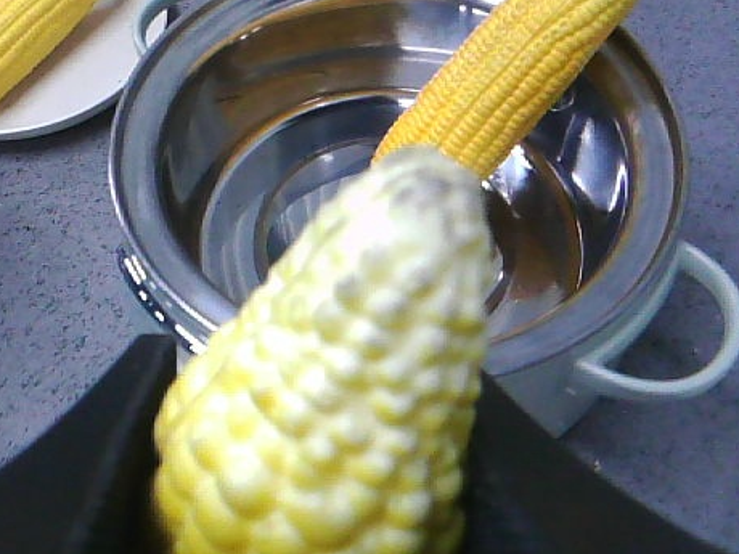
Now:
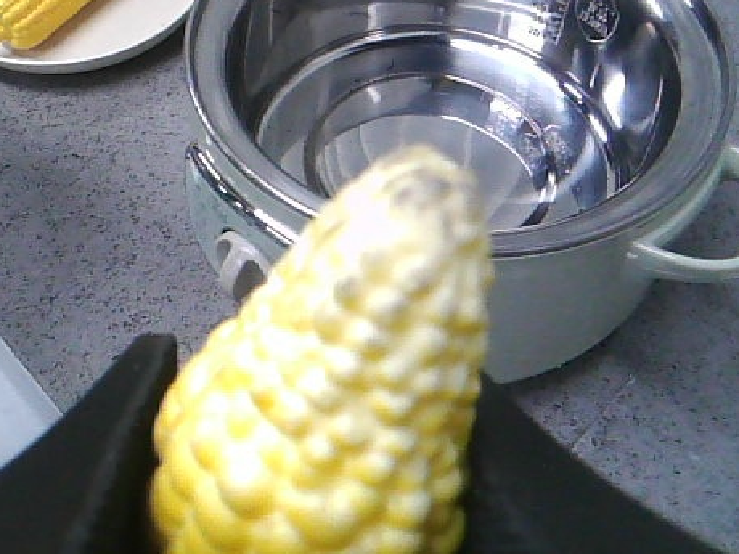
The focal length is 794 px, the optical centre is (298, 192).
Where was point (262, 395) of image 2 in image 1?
moved
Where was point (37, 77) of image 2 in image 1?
out of view
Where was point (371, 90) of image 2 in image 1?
[327, 156]
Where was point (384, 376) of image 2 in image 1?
moved
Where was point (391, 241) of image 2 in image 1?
moved
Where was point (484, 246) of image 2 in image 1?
moved
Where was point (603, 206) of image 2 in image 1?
[543, 325]
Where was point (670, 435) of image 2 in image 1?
hidden
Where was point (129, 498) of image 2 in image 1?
on the gripper
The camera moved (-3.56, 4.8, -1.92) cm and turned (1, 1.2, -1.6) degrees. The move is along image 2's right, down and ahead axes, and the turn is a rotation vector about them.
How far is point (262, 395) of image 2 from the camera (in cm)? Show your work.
In image 1: it moved, so can't triangulate
Depth ≈ 8.1 cm
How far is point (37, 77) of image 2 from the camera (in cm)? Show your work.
In image 1: out of view, so can't triangulate
Depth ≈ 54.2 cm
